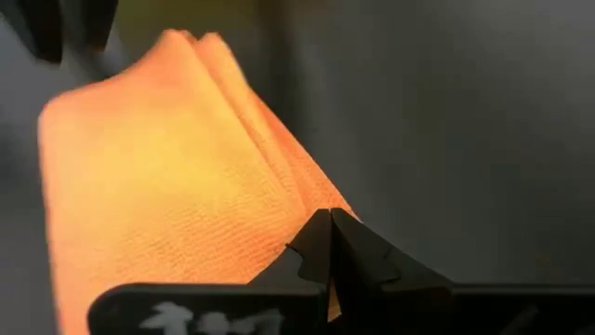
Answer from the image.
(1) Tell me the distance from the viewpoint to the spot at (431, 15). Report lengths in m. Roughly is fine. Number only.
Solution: 0.19
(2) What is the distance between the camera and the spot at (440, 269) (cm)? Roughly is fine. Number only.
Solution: 11
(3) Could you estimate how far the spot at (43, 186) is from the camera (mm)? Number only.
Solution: 167
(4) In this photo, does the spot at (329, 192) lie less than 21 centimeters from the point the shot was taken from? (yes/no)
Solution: Yes
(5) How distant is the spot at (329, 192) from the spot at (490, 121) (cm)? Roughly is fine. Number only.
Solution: 8
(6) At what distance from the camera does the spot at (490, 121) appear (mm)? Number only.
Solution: 139
